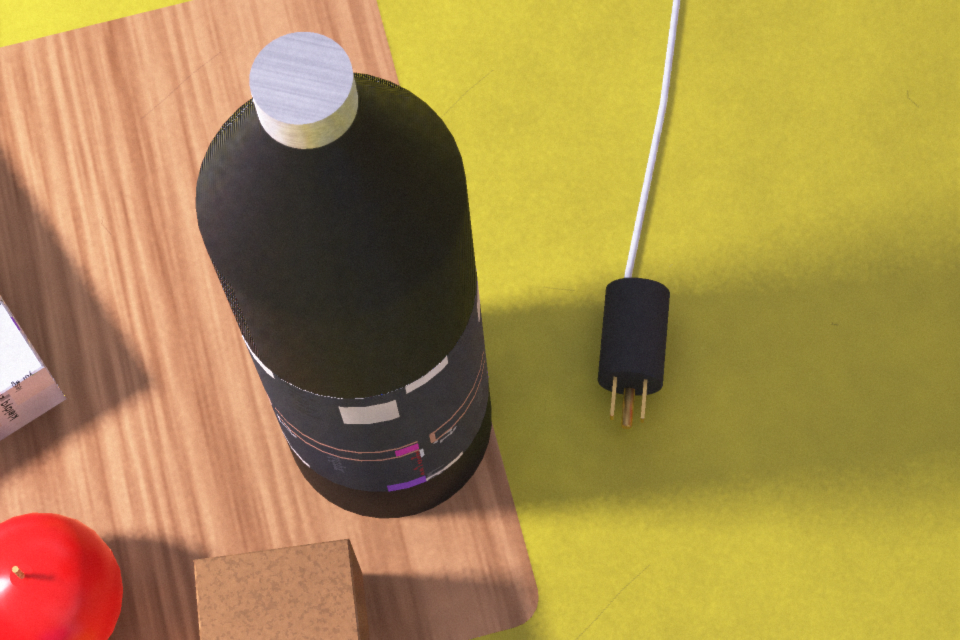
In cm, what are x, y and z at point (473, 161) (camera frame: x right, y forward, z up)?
(-0.3, 92.6, 7.1)

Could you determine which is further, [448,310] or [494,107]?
[494,107]

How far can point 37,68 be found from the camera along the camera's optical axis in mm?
951

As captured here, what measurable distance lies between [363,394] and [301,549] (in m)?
0.111

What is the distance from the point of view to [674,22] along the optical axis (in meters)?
0.943

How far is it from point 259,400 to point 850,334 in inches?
10.09

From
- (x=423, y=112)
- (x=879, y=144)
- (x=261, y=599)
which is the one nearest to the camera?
(x=423, y=112)

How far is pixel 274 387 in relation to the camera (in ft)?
2.454

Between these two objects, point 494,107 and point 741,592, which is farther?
point 494,107

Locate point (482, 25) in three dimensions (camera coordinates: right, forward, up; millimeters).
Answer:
(1, 950, 136)

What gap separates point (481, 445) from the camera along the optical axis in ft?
2.816

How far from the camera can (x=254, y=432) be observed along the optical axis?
0.883 metres

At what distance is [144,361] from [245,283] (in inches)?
10.13

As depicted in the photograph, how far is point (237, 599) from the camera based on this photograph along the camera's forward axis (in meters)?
0.799

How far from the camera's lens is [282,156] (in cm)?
61.0

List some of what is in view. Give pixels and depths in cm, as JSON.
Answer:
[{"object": "bottle", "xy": [352, 277], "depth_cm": 64.0}]

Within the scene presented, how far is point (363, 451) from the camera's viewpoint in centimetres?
78.0

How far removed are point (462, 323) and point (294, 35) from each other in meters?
0.157
